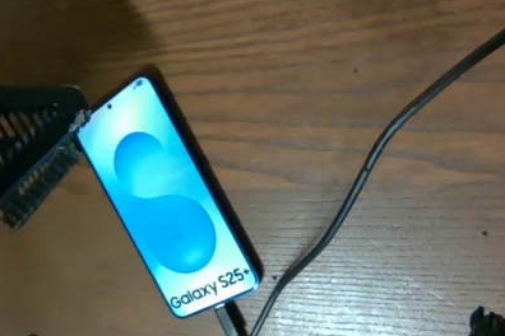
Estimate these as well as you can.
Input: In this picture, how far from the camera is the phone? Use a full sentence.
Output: From the look of it, the phone is 274 mm from the camera.
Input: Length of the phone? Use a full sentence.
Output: The actual length of the phone is close to 156 mm.
